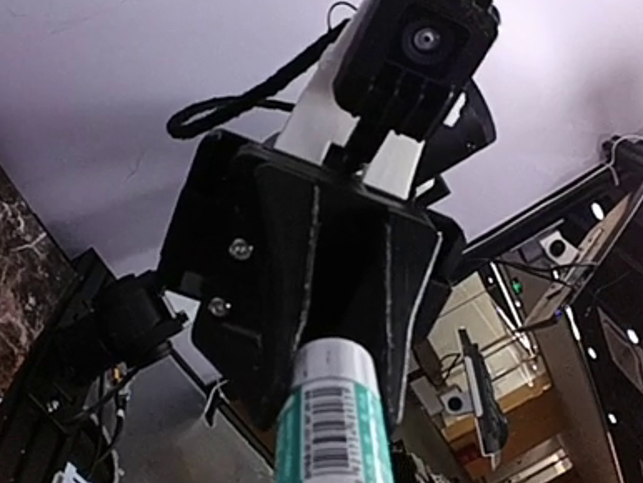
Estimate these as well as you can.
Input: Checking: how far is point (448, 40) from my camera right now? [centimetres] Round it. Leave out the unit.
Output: 16
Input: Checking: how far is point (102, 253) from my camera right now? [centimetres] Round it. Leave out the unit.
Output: 76
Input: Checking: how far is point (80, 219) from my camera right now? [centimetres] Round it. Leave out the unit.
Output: 74
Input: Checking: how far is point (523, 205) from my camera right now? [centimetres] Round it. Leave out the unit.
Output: 80
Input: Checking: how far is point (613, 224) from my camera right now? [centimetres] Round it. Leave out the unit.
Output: 67
